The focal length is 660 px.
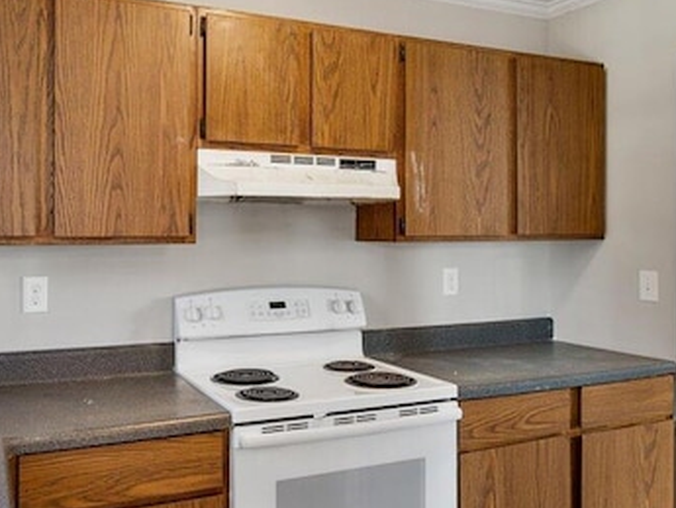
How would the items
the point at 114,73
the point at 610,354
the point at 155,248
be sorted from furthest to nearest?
the point at 610,354, the point at 155,248, the point at 114,73

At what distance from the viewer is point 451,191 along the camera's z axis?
8.30 ft

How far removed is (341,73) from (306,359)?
1041mm

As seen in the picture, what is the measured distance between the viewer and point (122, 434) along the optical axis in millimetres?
1655

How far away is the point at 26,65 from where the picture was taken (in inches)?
70.9

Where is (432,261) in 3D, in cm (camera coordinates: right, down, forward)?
(39, 3, 287)

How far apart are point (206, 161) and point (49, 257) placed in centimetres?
62

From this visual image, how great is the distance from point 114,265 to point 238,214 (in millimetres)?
487

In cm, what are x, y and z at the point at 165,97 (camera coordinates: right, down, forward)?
(-53, -48, 198)

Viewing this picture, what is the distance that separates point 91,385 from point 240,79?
43.0 inches

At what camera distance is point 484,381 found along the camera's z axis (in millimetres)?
2272

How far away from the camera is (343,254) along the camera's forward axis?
8.72ft

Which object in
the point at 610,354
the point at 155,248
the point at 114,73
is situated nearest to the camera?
the point at 114,73

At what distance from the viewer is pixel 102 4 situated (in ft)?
6.21

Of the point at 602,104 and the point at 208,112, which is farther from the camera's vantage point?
the point at 602,104

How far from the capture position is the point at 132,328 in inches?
88.8

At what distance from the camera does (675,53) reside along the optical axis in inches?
103

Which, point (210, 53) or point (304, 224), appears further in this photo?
point (304, 224)

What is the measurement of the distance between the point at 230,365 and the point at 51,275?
2.25 feet

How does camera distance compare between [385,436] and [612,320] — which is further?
[612,320]

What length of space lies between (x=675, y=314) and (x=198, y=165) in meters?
1.89

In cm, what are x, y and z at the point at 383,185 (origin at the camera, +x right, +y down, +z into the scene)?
(15, -24, 231)

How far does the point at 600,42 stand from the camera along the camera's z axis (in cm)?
292
